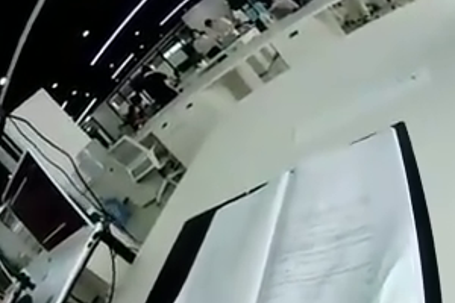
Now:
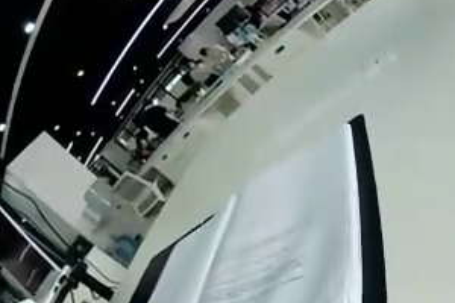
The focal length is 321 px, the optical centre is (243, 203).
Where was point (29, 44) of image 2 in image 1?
[41, 0]
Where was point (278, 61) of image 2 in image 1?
[292, 47]
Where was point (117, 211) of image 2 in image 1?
[109, 174]
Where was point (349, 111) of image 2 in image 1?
[389, 116]
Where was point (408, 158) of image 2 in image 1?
[444, 163]
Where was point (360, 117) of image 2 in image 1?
[401, 124]
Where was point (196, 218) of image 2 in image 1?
[239, 188]
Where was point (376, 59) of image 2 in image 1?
[411, 74]
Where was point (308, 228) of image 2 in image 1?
[369, 203]
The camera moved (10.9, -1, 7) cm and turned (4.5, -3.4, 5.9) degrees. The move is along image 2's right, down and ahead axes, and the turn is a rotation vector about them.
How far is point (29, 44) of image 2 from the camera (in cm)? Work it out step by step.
Same point in image 1: (41, 0)
Lens distortion: too large to triangulate
Estimated depth: about 246.8 cm
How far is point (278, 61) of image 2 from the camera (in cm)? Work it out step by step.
Same point in image 1: (292, 47)
Lens distortion: too large to triangulate
Estimated depth: about 223.8 cm
